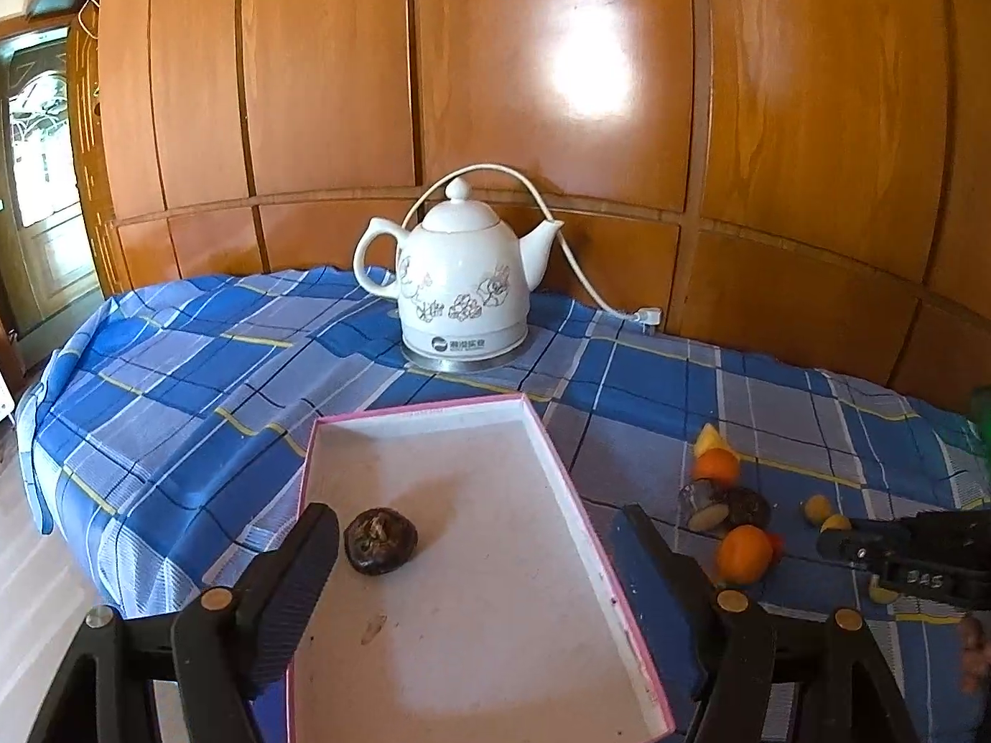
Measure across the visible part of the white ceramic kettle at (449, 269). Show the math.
True size: about 18.1 cm
Edges: (414, 352), (480, 201)
Apparent size = sqrt((480 - 414)^2 + (352 - 201)^2) = 165 px
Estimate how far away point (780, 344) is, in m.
0.505
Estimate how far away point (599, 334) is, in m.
0.547
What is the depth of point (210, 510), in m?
0.287
